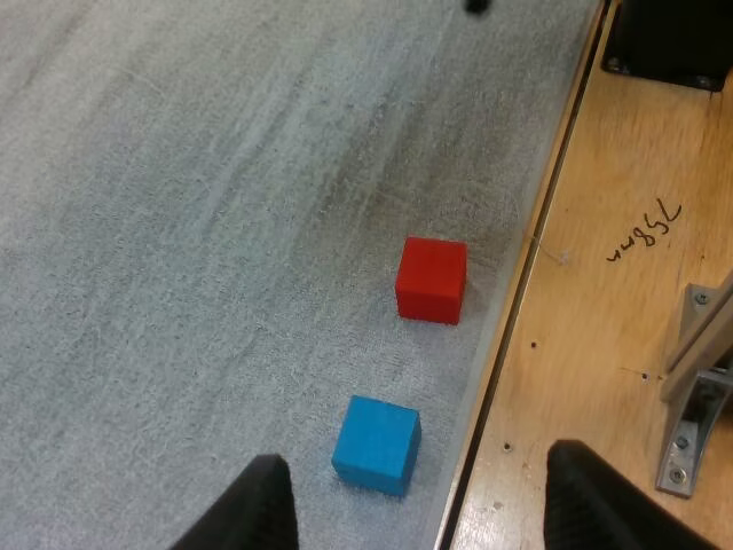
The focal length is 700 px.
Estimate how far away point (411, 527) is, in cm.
39.7
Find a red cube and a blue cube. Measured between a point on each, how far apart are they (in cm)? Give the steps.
Red cube: at (432, 279), depth: about 43.0 cm
Blue cube: at (377, 442), depth: about 38.1 cm
Offset in the image plane: about 9.6 cm
Depth offset = 43.0 - 38.1 = 4.9 cm
Total distance = sqrt(offset in the image plane^2 + depth offset^2) = sqrt(9.6^2 + 4.9^2) = 10.8 cm
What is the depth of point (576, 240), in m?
0.48
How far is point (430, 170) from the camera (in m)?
0.52
